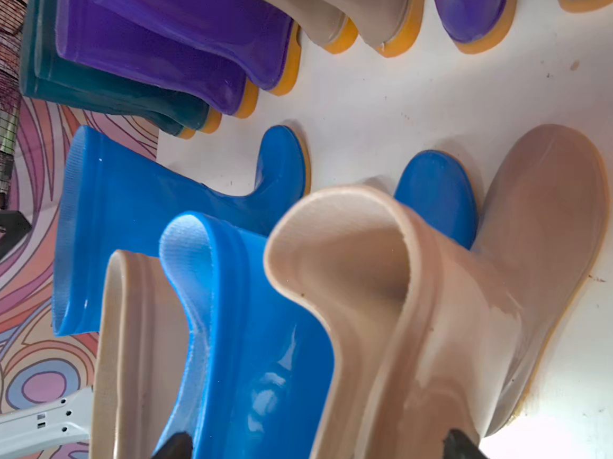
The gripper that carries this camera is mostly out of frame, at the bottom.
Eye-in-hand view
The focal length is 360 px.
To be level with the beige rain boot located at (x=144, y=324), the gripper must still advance 11 centimeters.
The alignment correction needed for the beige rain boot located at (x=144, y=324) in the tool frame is 11 centimeters to the left and 5 centimeters down.
